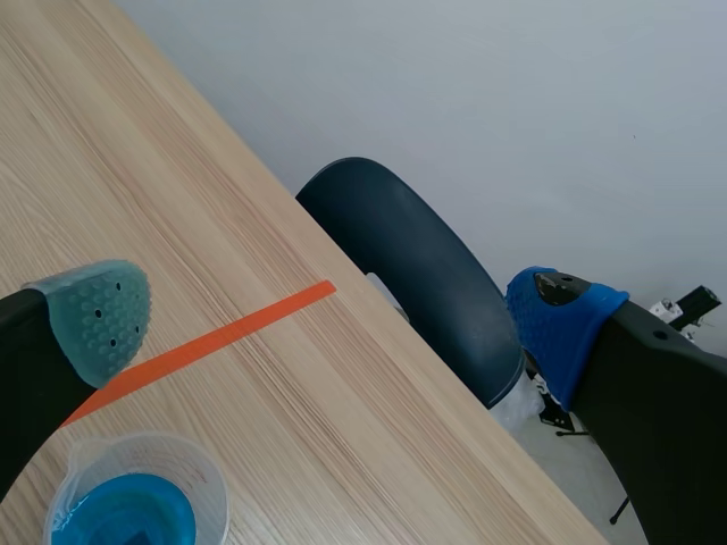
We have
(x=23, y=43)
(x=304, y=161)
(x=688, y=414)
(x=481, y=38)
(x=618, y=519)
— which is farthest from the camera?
(x=618, y=519)

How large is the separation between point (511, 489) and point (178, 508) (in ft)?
1.228

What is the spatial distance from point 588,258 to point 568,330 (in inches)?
65.11

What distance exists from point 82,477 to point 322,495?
0.198 metres

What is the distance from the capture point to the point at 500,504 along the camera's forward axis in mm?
487

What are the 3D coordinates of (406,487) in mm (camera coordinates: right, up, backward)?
(35, -217, -440)

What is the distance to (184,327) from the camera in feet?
1.401

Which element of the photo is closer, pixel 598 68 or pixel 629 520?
pixel 598 68

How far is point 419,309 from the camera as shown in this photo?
0.659 m

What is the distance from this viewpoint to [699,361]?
0.220 ft

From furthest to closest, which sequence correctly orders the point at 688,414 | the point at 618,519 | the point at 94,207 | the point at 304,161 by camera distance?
the point at 618,519
the point at 304,161
the point at 94,207
the point at 688,414

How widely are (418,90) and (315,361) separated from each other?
2.766 feet

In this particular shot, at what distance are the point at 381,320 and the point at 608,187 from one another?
1094 millimetres

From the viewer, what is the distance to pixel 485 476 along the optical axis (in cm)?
50.3

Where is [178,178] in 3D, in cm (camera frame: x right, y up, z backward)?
(-24.0, 11.5, -55.4)

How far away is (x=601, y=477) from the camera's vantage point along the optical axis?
6.621 ft

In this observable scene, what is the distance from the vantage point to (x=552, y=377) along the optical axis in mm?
100

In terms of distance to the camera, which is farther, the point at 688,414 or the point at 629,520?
the point at 629,520

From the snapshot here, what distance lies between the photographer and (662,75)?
1095 mm

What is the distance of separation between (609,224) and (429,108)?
0.758 metres

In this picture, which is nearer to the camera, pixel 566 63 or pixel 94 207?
pixel 94 207

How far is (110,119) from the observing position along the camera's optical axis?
557 millimetres

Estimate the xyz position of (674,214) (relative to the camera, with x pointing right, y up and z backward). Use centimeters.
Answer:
(98.9, 18.3, -143.1)
